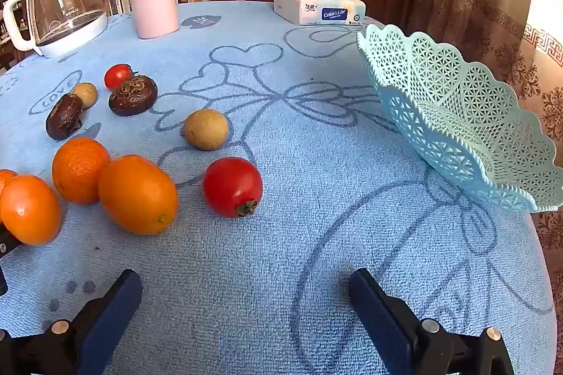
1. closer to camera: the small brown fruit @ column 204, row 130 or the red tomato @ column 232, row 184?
It looks like the red tomato is nearer.
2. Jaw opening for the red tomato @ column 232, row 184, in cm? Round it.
It's about 3 centimeters across.
